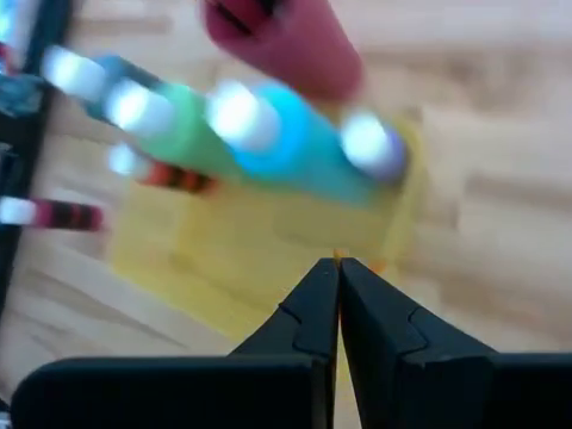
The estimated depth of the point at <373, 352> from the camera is 0.075 m.
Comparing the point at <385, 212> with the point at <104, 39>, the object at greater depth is the point at <104, 39>.
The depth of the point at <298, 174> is 0.216 m.
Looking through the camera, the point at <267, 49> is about 0.244 m away.
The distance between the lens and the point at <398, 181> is 0.301 m.
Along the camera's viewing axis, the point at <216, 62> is 0.421 m out.
